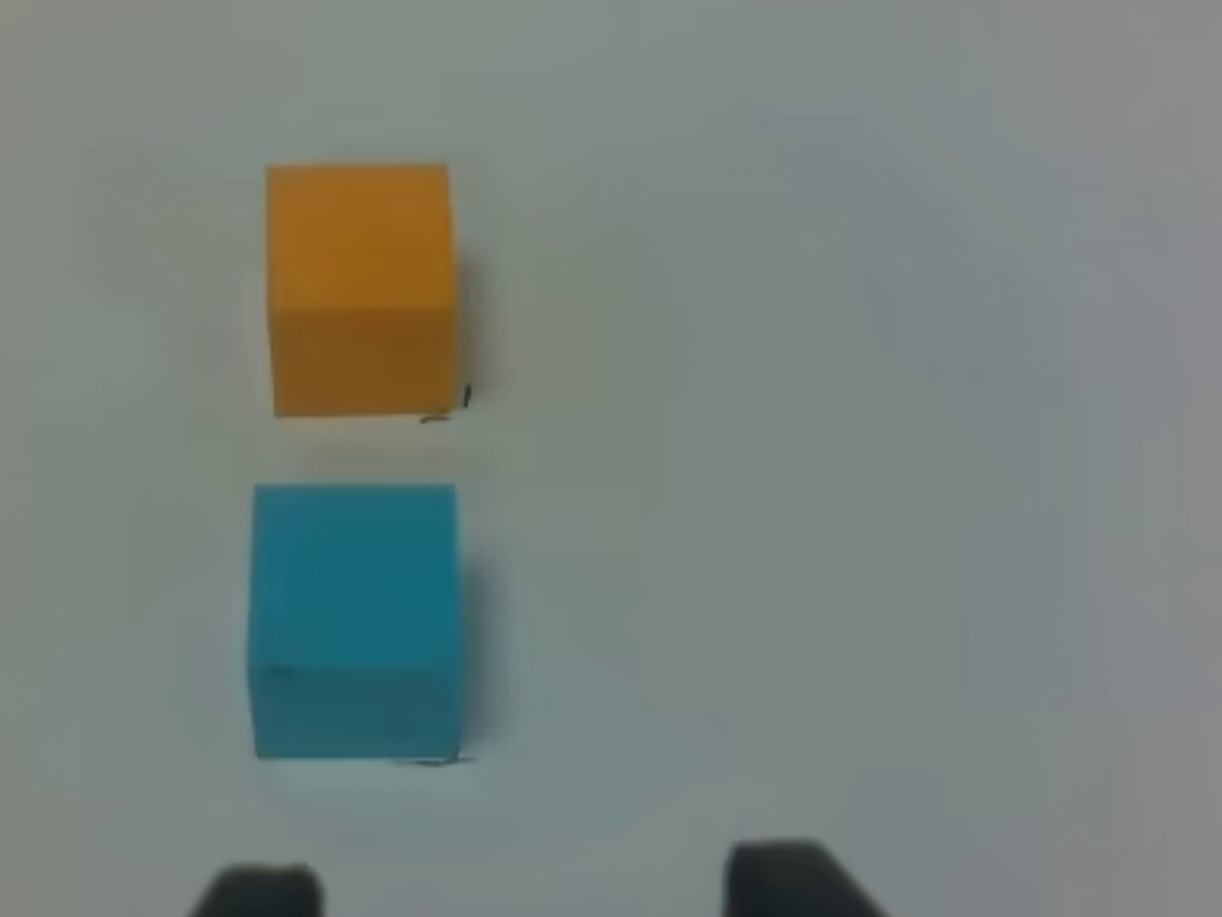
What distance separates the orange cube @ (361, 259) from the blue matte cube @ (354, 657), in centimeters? 9.6 centimeters
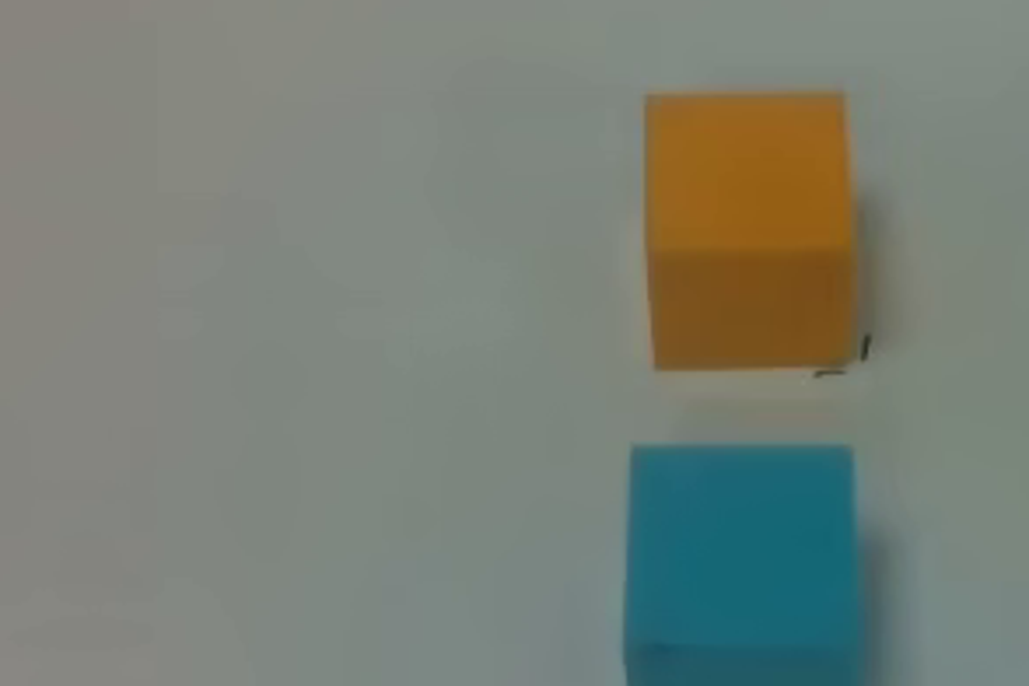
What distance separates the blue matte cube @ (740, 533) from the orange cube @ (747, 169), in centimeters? 8.4 centimeters
